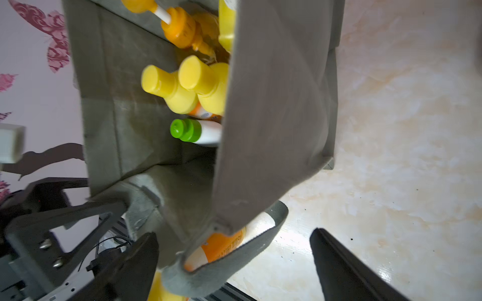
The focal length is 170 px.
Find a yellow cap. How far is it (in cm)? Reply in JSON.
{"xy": [198, 78], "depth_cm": 15.5}
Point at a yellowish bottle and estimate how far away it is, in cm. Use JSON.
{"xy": [159, 82], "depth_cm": 18.0}
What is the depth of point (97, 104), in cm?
18.2
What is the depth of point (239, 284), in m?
0.38
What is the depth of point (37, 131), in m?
0.51
